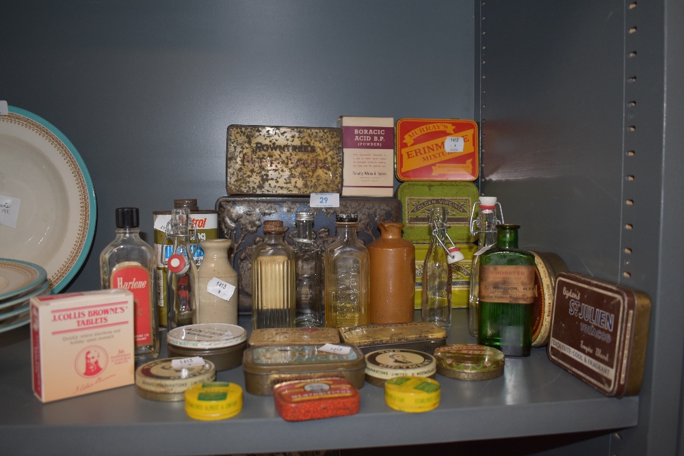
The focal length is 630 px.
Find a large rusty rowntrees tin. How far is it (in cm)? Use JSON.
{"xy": [283, 161], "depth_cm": 86.5}
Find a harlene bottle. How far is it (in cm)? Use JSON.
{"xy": [134, 278], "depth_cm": 68.5}
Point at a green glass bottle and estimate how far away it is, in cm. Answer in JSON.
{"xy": [506, 294], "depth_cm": 69.1}
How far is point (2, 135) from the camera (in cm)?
84.8
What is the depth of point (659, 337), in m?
0.584
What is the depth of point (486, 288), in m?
0.698
